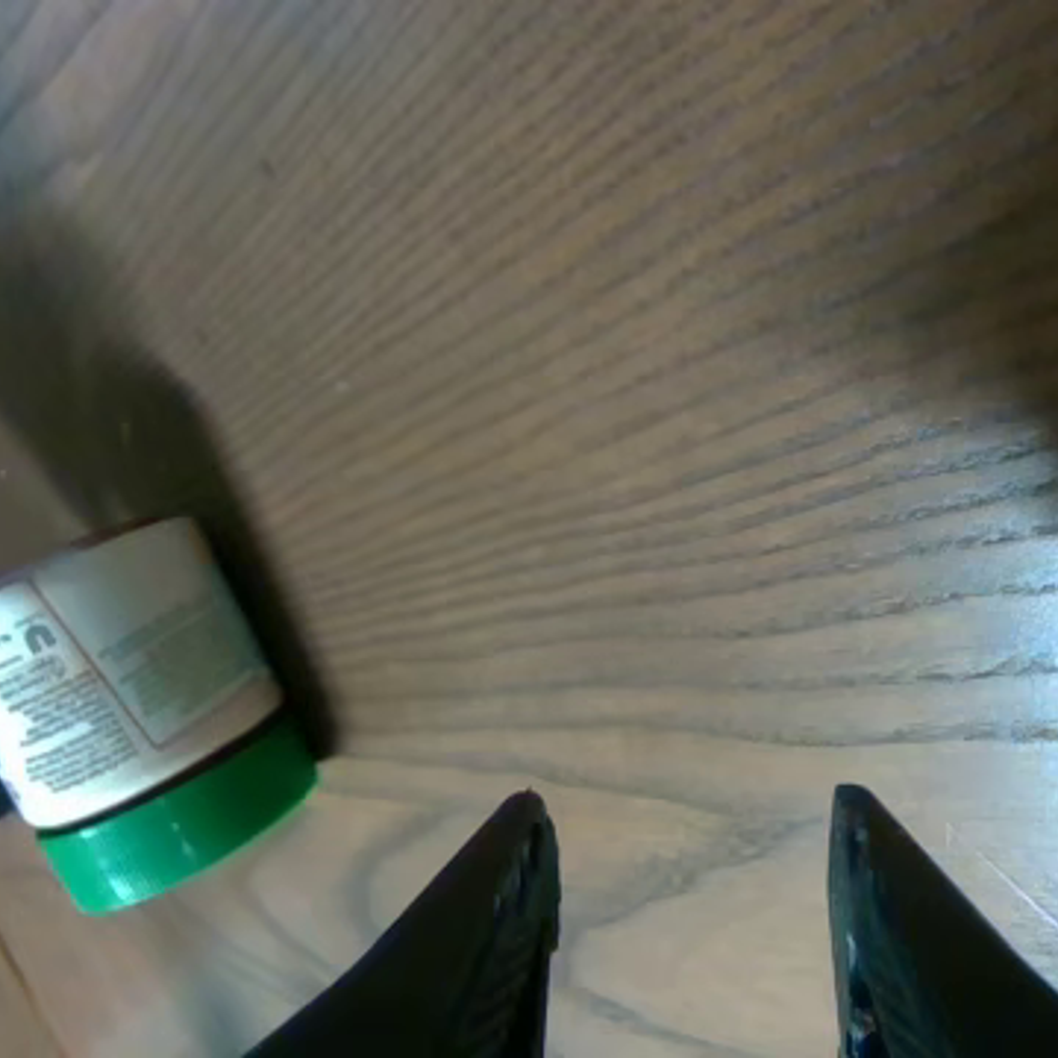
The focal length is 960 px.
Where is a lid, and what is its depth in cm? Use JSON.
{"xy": [157, 841], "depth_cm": 23.1}
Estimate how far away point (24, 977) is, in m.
0.88
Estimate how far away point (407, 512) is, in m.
0.20
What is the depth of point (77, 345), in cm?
27.7
